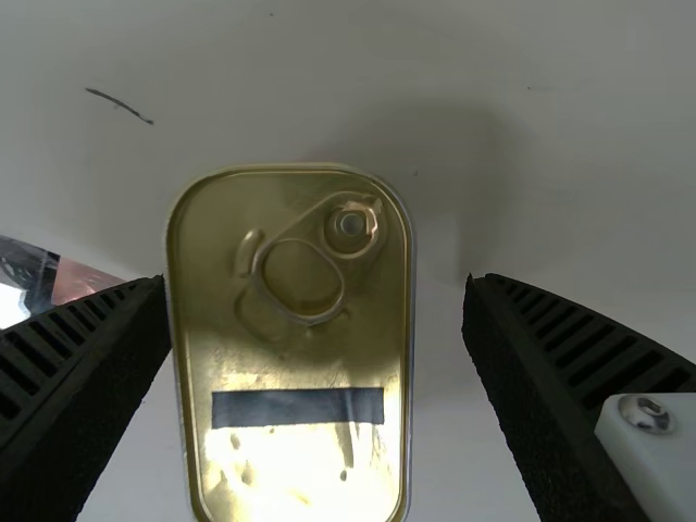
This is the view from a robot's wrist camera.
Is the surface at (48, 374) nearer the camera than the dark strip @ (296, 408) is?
Yes.
